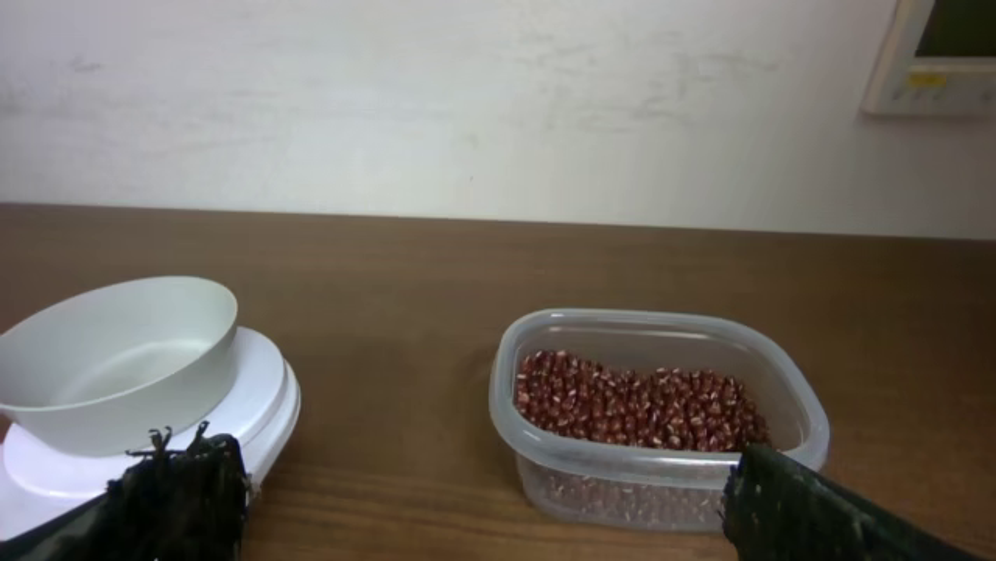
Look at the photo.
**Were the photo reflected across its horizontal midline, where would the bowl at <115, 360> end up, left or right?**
left

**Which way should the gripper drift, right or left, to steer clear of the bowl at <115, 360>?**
right

